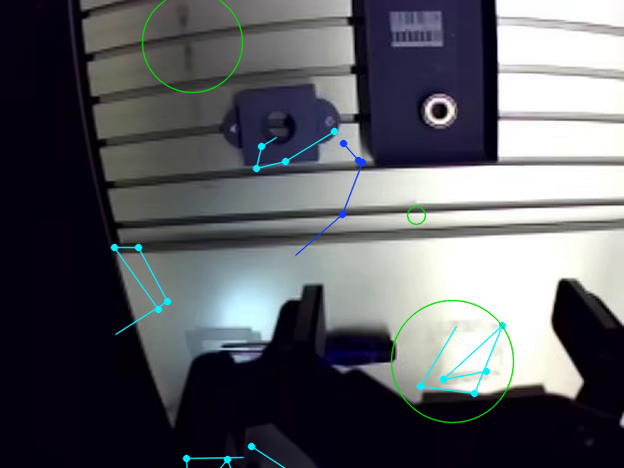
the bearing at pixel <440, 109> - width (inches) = 1.4
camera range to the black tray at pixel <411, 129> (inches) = 18.5
